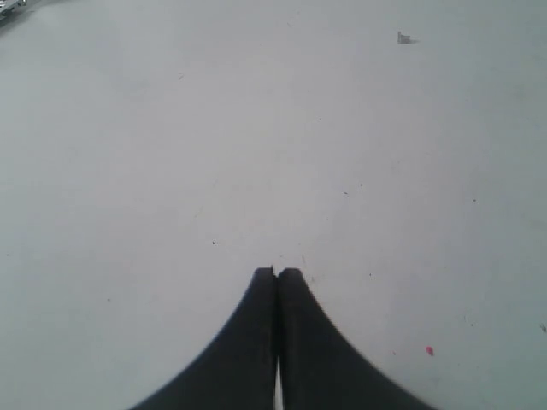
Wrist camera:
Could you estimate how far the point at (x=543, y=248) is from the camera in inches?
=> 11.2 inches
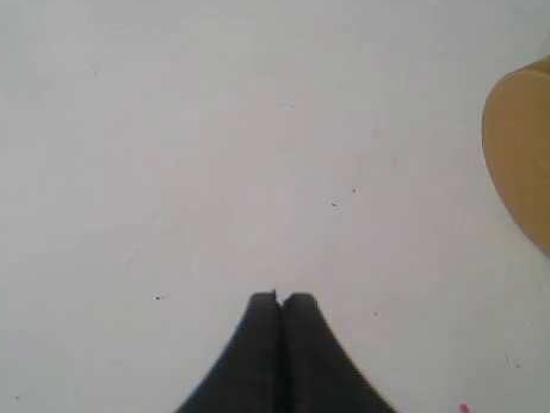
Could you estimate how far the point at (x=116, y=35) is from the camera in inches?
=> 20.1 inches
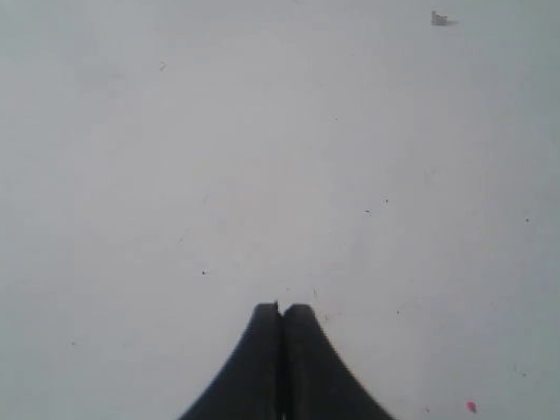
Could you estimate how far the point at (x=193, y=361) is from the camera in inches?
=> 10.5 inches
